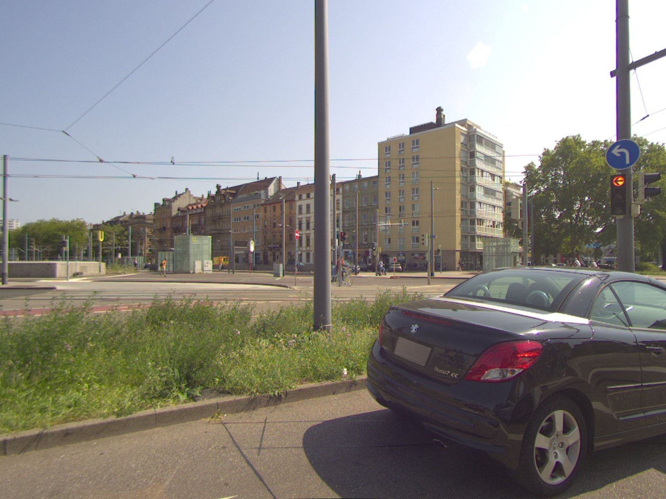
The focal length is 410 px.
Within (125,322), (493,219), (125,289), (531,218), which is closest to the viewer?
(125,322)

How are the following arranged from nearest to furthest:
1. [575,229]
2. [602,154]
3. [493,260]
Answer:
[602,154] → [493,260] → [575,229]

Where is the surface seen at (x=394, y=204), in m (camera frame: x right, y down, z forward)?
(11.16, -7.68, 73.19)

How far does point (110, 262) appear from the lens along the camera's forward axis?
2190 inches

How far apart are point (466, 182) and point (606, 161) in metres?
63.1

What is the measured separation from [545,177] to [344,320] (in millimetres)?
68604

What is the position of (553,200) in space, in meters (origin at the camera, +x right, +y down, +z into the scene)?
(34.03, -7.24, 62.42)

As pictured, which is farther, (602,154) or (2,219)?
(2,219)

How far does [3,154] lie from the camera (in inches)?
943

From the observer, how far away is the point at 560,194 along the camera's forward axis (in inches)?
2343

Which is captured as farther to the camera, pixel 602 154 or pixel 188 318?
pixel 602 154

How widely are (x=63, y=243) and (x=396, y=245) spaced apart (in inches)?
2026

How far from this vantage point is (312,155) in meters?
6.57

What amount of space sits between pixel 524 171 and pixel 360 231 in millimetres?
30163

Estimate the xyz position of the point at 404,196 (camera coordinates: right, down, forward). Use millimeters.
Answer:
(12686, -9038, 71655)

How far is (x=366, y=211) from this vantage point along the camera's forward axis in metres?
77.9

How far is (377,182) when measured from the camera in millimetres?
75867

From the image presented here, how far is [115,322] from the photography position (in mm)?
6138

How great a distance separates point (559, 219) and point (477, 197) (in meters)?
14.4

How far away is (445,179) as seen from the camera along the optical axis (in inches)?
2611

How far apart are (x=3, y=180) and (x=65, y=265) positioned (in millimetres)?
16029

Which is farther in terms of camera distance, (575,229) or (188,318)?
(575,229)

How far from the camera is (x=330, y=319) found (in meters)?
7.43
